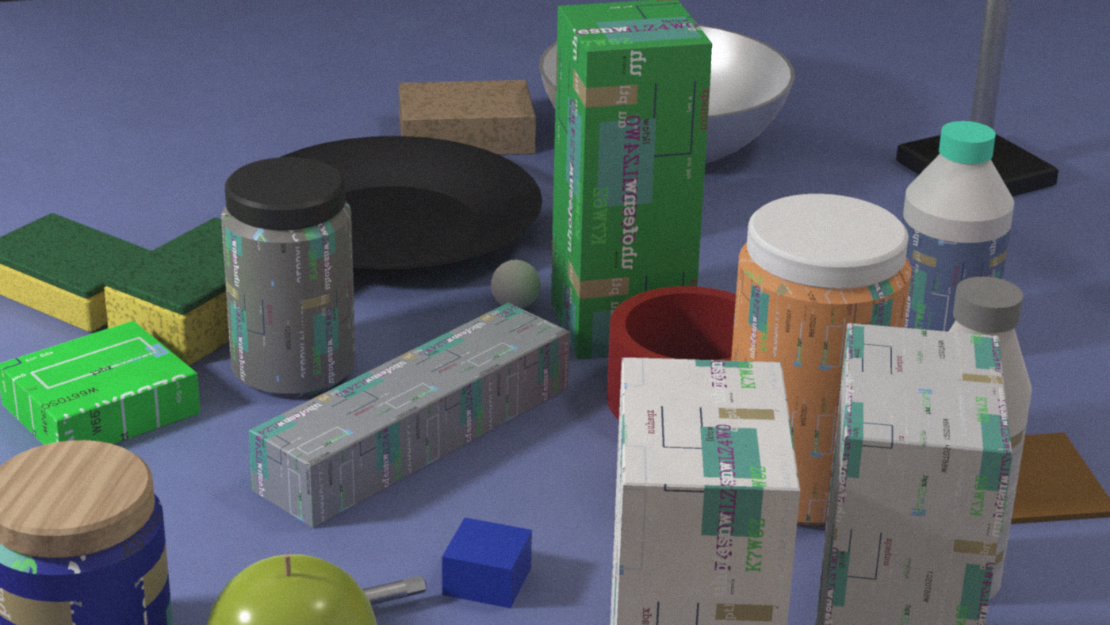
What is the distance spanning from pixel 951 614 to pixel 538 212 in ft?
1.73

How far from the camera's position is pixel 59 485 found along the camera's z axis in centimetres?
87.1

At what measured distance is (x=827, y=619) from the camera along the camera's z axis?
83.2 centimetres

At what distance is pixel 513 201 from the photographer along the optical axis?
131.2 cm

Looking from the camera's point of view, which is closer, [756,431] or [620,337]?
[756,431]

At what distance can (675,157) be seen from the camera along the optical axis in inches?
43.85

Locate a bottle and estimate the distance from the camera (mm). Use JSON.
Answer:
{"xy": [954, 224], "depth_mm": 1124}

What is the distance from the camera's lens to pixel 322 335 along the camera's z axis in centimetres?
110.3

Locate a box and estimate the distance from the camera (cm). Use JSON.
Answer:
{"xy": [407, 413], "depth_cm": 103.7}

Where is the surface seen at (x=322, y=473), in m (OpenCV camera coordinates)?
(-0.116, 0.080, 1.001)

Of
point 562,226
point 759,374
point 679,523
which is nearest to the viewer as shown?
point 679,523

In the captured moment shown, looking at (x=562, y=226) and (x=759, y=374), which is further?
(x=562, y=226)

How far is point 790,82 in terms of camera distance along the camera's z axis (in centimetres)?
138.4

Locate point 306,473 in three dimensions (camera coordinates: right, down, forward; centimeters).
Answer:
(-12.4, 8.0, 99.7)

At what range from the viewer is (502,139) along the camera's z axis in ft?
4.61

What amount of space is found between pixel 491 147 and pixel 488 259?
159 millimetres

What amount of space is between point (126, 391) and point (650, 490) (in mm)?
394

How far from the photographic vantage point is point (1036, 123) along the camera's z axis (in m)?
1.48

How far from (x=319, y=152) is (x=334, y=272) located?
0.939ft
